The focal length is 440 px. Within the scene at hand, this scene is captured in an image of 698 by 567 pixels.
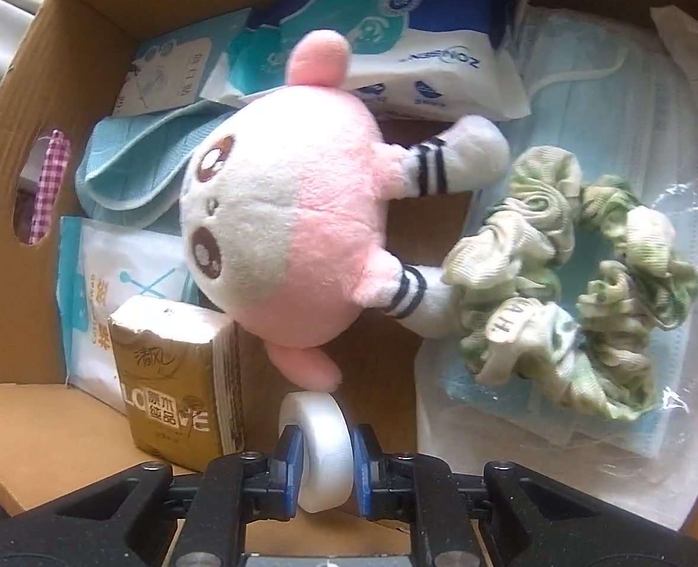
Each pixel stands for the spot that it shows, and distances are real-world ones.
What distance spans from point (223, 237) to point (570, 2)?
19.2cm

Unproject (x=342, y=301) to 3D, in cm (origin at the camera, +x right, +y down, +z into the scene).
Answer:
(-0.2, 0.6, 14.3)

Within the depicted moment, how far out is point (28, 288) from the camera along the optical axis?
22.8cm

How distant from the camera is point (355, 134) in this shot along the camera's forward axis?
13.8 cm

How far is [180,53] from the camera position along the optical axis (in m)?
0.245

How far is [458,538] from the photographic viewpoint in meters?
0.059

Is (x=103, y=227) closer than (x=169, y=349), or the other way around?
(x=169, y=349)

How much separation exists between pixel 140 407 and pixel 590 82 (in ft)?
0.773

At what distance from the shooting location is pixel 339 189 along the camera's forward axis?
133 millimetres

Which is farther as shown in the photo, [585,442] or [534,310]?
[585,442]

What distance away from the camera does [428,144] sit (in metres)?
0.144

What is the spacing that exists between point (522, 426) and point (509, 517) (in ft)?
0.280

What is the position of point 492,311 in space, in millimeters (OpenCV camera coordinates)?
(41, 7, 122)

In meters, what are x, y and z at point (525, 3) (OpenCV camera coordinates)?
(0.082, -0.132, 0.164)

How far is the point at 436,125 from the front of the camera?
183mm

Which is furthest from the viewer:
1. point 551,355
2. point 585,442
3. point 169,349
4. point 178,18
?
point 178,18

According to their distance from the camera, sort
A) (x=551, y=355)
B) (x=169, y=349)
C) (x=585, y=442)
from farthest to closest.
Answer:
(x=169, y=349)
(x=585, y=442)
(x=551, y=355)

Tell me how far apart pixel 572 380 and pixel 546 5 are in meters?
0.174

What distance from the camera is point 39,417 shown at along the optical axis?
0.603 feet

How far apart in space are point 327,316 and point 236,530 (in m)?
0.090

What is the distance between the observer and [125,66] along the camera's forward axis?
0.870 ft

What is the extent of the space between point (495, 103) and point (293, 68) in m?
0.075
